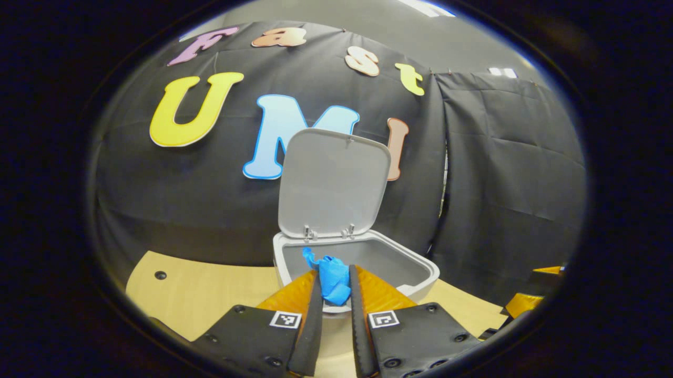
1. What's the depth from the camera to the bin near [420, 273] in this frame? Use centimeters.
24.1 cm.
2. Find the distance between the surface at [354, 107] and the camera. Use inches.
24.3 in.
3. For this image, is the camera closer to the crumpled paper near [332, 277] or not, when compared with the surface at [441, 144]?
Yes.
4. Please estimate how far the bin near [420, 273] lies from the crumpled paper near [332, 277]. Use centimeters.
21.8 cm.
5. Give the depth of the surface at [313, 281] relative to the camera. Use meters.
0.116 m.
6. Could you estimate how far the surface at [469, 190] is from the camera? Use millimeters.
741 mm.
